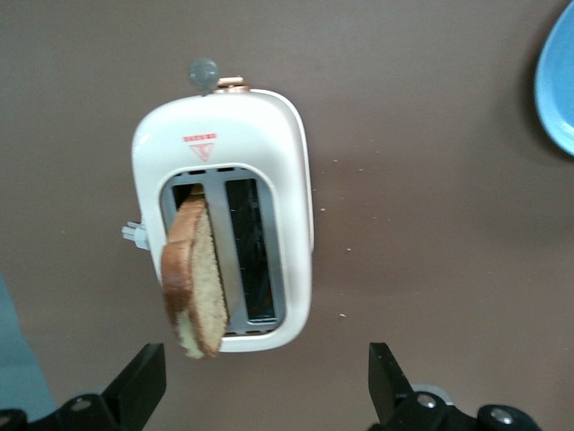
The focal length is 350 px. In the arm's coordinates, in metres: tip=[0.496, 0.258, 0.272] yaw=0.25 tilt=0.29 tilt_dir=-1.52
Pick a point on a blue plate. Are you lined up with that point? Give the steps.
Blue plate: pixel (554, 72)
Where the gripper would land: (285, 243)
Error right in the image ≈ 0.274 m
Error up in the image ≈ 0.123 m
Image right, in the arm's axes = (cos(yaw), sin(yaw)) = (cos(0.25), sin(0.25)) = (0.969, 0.247)
Image up, in the arm's axes = (-sin(yaw), cos(yaw)) = (-0.247, 0.969)
Move = error right · image right + error up · image up = 0.274 · (0.969, 0.247) + 0.123 · (-0.247, 0.969) = (0.235, 0.187) m
New position = tip + move = (0.496, 0.258) + (0.235, 0.187) = (0.731, 0.445) m
Distance to move = √(0.235² + 0.187²) = 0.300 m
Lined up (within 0.02 m)? 0.300 ≥ 0.02, so no
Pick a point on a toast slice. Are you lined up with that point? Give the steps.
Toast slice: pixel (194, 298)
Where the gripper would land: (285, 243)
Error right in the image ≈ -0.053 m
Error up in the image ≈ -0.006 m
Image right, in the arm's axes = (cos(yaw), sin(yaw)) = (cos(0.25), sin(0.25)) = (0.969, 0.247)
Image up, in the arm's axes = (-sin(yaw), cos(yaw)) = (-0.247, 0.969)
Move = error right · image right + error up · image up = -0.053 · (0.969, 0.247) + (-0.006) · (-0.247, 0.969) = (-0.050, -0.019) m
New position = tip + move = (0.496, 0.258) + (-0.050, -0.019) = (0.446, 0.239) m
Distance to move = √((-0.050)² + (-0.019)²) = 0.053 m
Lined up (within 0.02 m)? 0.053 ≥ 0.02, so no
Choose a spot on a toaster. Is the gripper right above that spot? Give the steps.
Toaster: pixel (231, 139)
Where the gripper would land: (285, 243)
Error right in the image ≈ -0.036 m
Error up in the image ≈ 0.080 m
Image right, in the arm's axes = (cos(yaw), sin(yaw)) = (cos(0.25), sin(0.25)) = (0.969, 0.247)
Image up, in the arm's axes = (-sin(yaw), cos(yaw)) = (-0.247, 0.969)
Move = error right · image right + error up · image up = -0.036 · (0.969, 0.247) + 0.080 · (-0.247, 0.969) = (-0.055, 0.069) m
New position = tip + move = (0.496, 0.258) + (-0.055, 0.069) = (0.441, 0.327) m
Distance to move = √((-0.055)² + 0.069²) = 0.088 m
Lined up (within 0.02 m)? 0.088 ≥ 0.02, so no
